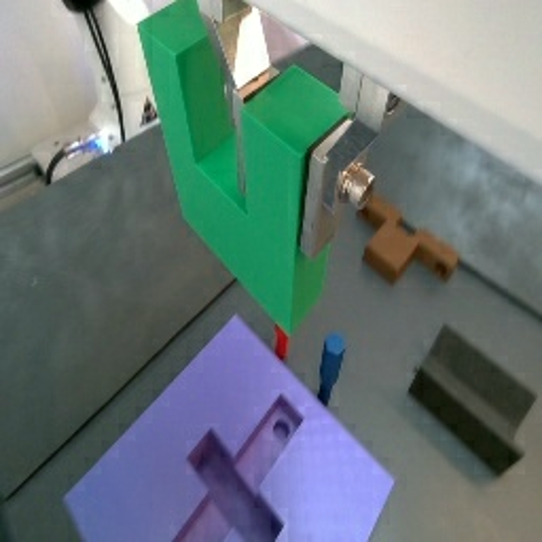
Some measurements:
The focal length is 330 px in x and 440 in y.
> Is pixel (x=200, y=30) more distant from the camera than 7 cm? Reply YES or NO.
YES
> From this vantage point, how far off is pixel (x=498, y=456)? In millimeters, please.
375
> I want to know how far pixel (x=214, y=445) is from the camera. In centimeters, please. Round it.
37
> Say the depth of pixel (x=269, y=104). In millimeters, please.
124
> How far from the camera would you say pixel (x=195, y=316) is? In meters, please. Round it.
0.50
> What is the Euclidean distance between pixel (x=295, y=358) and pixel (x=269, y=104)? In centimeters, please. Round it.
37
